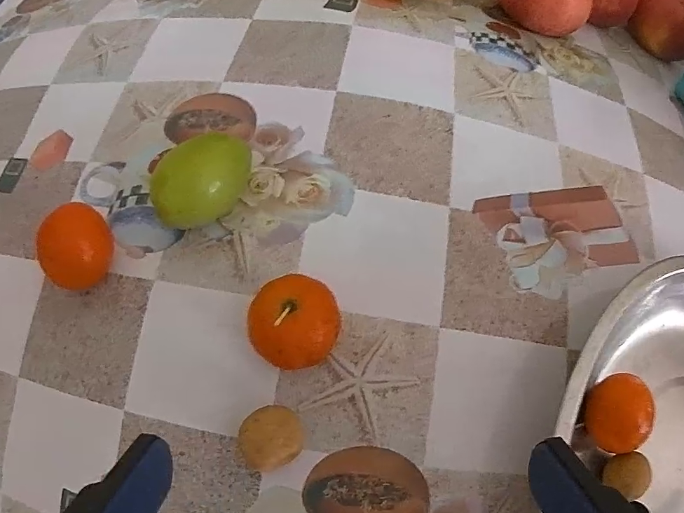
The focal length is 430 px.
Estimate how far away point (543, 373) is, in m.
0.187
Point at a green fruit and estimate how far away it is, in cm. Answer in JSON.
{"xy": [200, 176], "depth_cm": 16.8}
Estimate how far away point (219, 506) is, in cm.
16.4
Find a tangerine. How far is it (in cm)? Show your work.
Location: (294, 312)
Opposite edges: (282, 276), (304, 367)
Apparent size = √((304 − 282)² + (367 − 276)²) = 94 px
True size ≈ 3.6 cm
Depth = focal length × true size ÷ apparent size = 430 × 3.6 ÷ 94 = 16.5 cm
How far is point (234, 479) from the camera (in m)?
0.167
